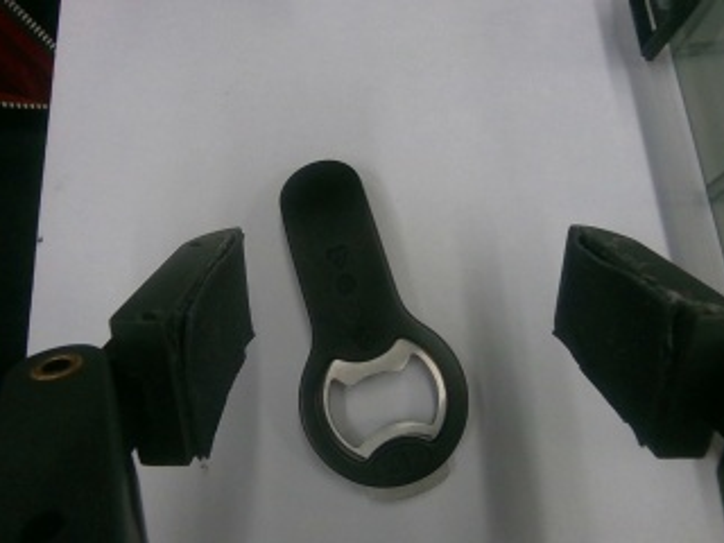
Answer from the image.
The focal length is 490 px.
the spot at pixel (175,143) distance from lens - 17 cm
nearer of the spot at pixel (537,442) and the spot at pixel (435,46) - the spot at pixel (537,442)
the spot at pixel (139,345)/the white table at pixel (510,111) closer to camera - the spot at pixel (139,345)
